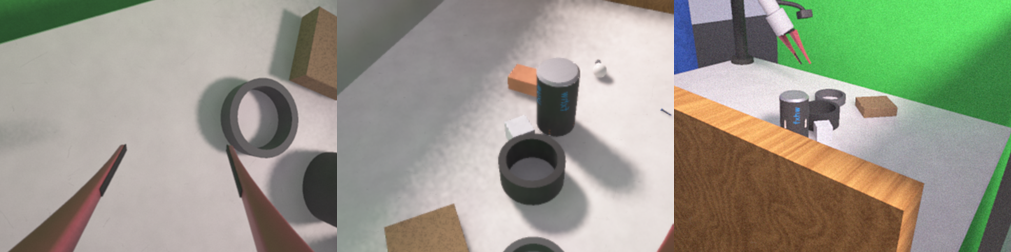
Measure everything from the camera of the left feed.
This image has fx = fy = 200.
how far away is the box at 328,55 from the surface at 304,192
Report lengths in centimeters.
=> 18.6 cm
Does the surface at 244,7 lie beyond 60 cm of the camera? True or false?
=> false
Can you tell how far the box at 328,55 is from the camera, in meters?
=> 0.238 m
